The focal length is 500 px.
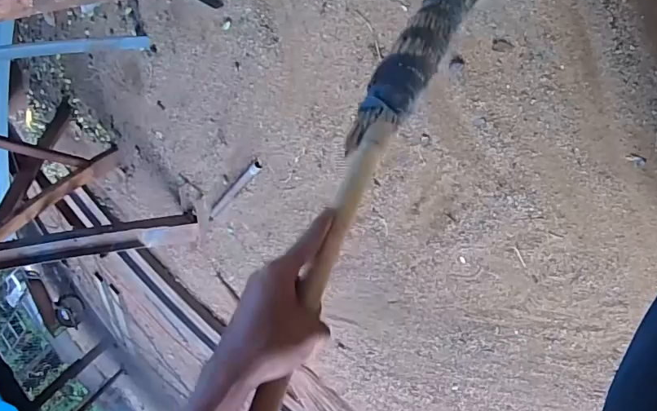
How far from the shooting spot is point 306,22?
1190mm

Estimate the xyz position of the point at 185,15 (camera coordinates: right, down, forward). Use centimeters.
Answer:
(-49.8, -60.2, 150.6)

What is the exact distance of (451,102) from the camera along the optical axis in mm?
1014

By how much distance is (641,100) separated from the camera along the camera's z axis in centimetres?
73.9

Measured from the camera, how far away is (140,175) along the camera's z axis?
2.262 meters

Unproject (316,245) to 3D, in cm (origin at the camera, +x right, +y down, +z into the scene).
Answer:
(-1.1, 3.5, 44.2)

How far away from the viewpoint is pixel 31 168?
2.097m

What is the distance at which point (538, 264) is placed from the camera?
1.053m

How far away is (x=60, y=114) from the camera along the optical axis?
8.415ft

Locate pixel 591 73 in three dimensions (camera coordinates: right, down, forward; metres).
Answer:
(0.456, -0.247, 0.787)

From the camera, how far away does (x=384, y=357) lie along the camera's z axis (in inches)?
65.87

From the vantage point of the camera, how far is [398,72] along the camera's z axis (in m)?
0.531
